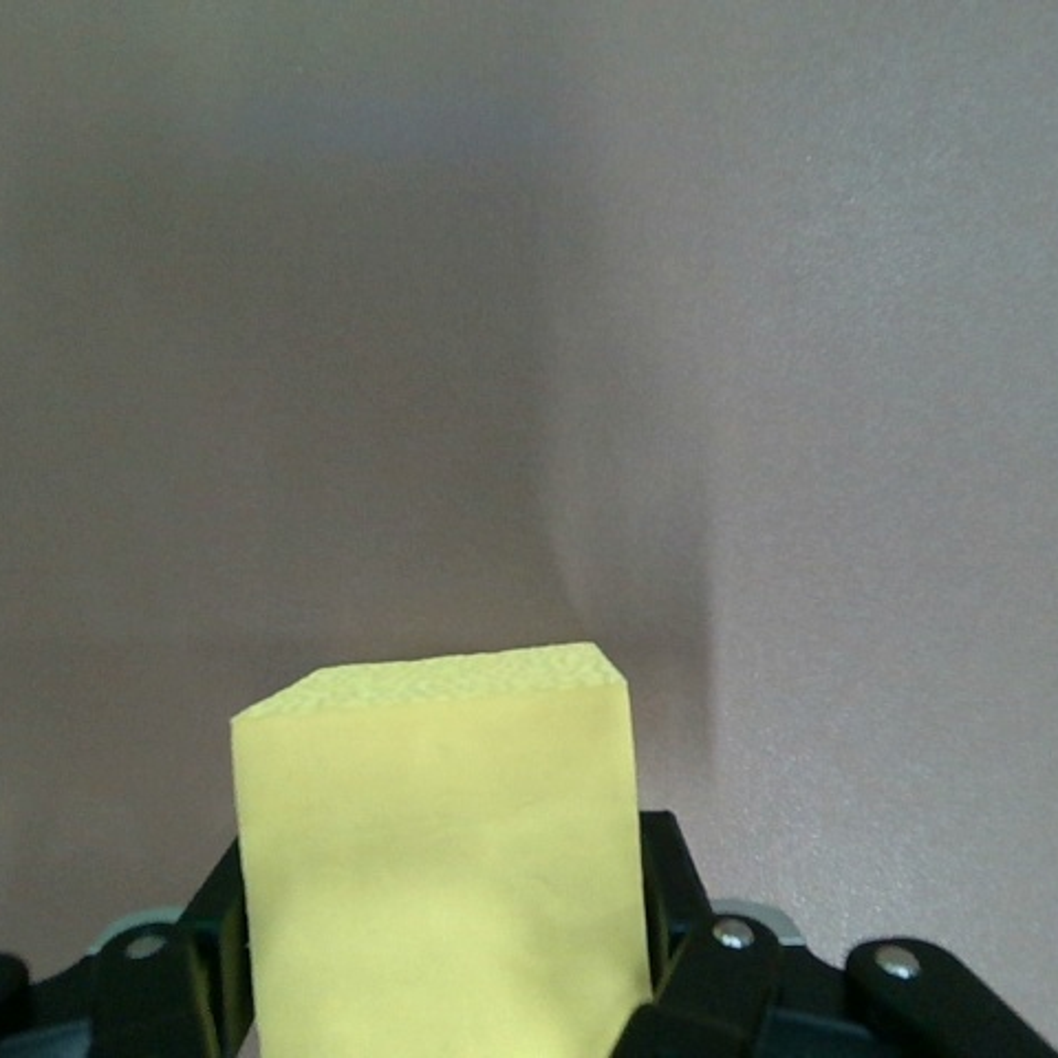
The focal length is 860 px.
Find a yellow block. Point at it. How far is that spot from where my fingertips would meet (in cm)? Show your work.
Where the fingertips would meet: pixel (462, 843), depth ≈ 16.4 cm
Yellow block: pixel (441, 849), depth ≈ 11.8 cm
Forward = object depth - fingertip depth = 11.8 - 16.4 = -4.6 cm
Right of the fingertips ≈ 0.0 cm
Down from the fingertips ≈ -1.6 cm
Distance = √(forward² + right² + down²) = √((-4.6)² + 0.0² + (-1.6)²) = 4.9 cm
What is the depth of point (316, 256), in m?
0.194
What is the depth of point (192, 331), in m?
0.195
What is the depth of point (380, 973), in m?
0.117
